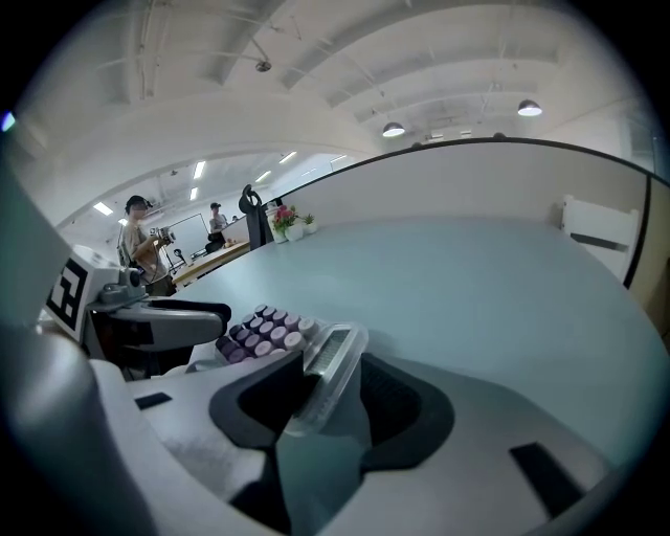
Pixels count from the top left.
How far away from the viewer does the spot at pixel [450, 284] sit in inches? 7.7
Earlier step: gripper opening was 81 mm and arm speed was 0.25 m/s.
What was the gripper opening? The gripper opening was 81 mm.
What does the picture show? A robot gripper holds a clear object over a pale table beside a cluster of purple and pink cylinders, with another robot arm at left and people in the background.
Need to know the nearer one: the spot at pixel [232, 201] or the spot at pixel [289, 263]. spot at pixel [289, 263]
Please determine whether the spot at pixel [367, 213] is closer to the camera than the spot at pixel [405, 220]. Return a boolean. false
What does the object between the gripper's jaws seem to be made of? It seems to be made of clear plastic.
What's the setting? A large white indoor workspace
Identify the one closer to the camera: the desk at [215, 261] or the spot at pixel [420, 351]. spot at pixel [420, 351]
